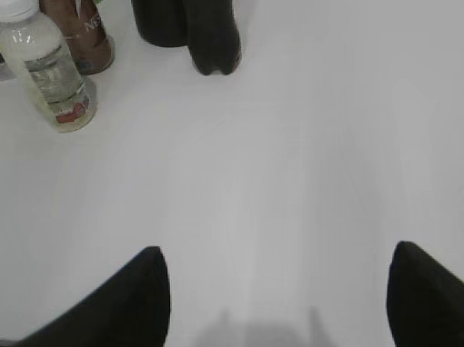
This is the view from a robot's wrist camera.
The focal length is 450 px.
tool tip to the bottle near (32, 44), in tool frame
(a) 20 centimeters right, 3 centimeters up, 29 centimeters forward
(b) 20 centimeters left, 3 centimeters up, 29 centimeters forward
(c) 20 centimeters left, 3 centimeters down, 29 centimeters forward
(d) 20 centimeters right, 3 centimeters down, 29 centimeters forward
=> (b) 20 centimeters left, 3 centimeters up, 29 centimeters forward
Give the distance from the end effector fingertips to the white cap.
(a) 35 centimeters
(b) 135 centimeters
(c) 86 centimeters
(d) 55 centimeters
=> (a) 35 centimeters
